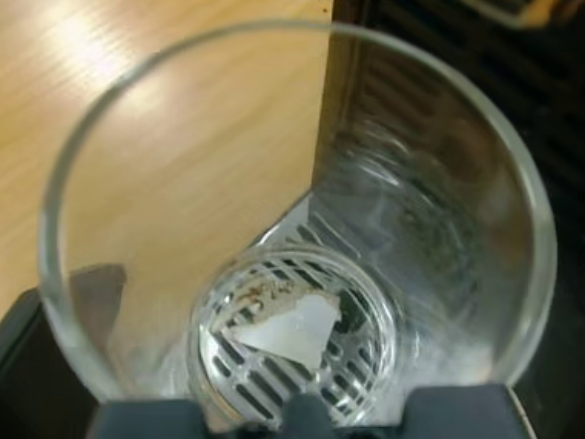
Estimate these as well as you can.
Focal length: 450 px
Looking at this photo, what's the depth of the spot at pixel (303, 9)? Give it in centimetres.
Close to 25.6 centimetres.
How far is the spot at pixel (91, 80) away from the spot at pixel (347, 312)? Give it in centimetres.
approx 16.5 centimetres
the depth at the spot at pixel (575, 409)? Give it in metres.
0.074 metres.
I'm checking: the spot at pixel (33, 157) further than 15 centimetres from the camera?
yes
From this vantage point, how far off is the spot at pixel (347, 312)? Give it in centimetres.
Roughly 13.9 centimetres.
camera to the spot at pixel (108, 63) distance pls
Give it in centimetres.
Roughly 22.9 centimetres.
